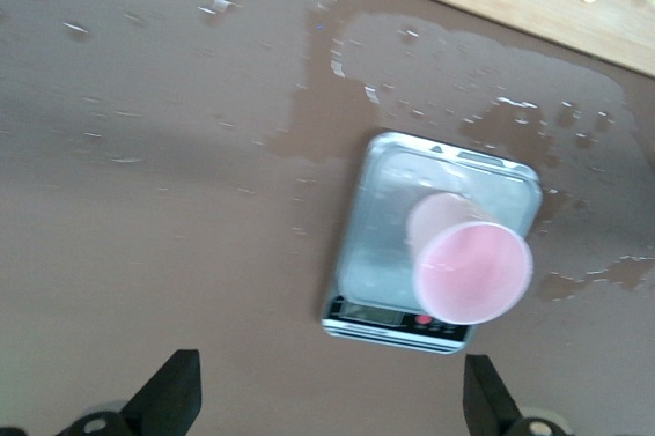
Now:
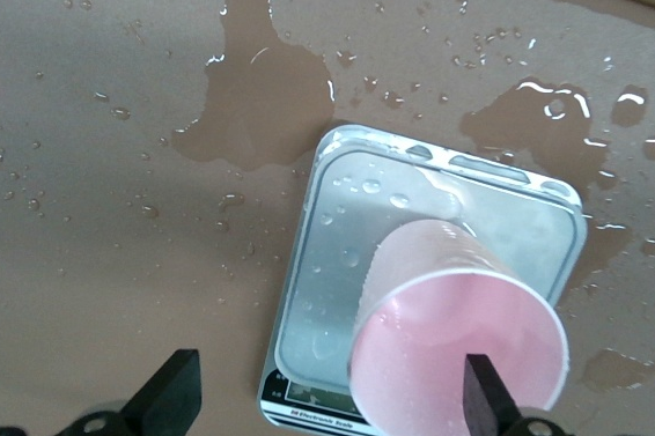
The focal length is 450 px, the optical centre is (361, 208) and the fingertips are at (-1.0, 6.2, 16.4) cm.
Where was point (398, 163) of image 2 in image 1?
[425, 158]
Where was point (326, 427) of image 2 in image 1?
[369, 334]
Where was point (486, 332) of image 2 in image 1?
[482, 261]
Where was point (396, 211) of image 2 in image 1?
[423, 188]
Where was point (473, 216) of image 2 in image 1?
[471, 190]
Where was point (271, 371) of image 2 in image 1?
[333, 298]
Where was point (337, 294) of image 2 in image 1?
[383, 243]
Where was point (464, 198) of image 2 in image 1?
[466, 178]
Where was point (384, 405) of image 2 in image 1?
[430, 299]
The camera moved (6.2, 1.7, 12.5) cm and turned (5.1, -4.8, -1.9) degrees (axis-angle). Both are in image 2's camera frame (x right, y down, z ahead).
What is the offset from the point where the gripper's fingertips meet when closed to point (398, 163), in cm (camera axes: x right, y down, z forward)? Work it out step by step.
Same point in image 1: (425, 158)
Lens distortion: small
Without the rotation = (425, 158) rotated by (-5.1, 4.8, 1.9) degrees = (465, 201)
Disparity in x = 465 - 398 = 67 px
Pixels from centre = 465 - 361 = 104 px
Depth = (focal length * move right - pixels from centre * move ahead) / disparity = (450 * 6.2 - 104 * 12.5) / 67 = (2790 - 1300) / 67 = 1490 / 67 = 22.2 cm
Right of the camera = (x - centre x) * depth / focal length = (398 - 361) * 22.2 / 450 = 1.8 cm
Down from the camera = (y - centre y) * depth / focal length = (163 - 208) * 22.2 / 450 = -2.2 cm
Offset = (right, down, depth) - fingertips = (1.8, -2.2, 22.2) - (-1.0, 6.2, 16.4) = (2.8, -8.4, 5.8) cm
Between the fingers? no
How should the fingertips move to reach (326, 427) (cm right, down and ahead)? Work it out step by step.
Same point in image 1: (369, 334)
Lens distortion: small
Without the rotation = (369, 334) rotated by (-5.1, 4.8, 1.9) degrees = (403, 380)
Disparity in x = 403 - 326 = 77 px
Pixels from centre = 403 - 361 = 42 px
Depth = (focal length * move right - pixels from centre * move ahead) / disparity = (450 * 6.2 - 42 * 12.5) / 77 = (2790 - 525) / 77 = 2265 / 77 = 29.4 cm
Right of the camera = (x - centre x) * depth / focal length = (326 - 361) * 29.4 / 450 = -2.3 cm
Down from the camera = (y - centre y) * depth / focal length = (427 - 208) * 29.4 / 450 = 14.3 cm
Offset = (right, down, depth) - fingertips = (-2.3, 14.3, 29.4) - (-1.0, 6.2, 16.4) = (-1.3, 8.1, 13.0) cm
Between the fingers? no
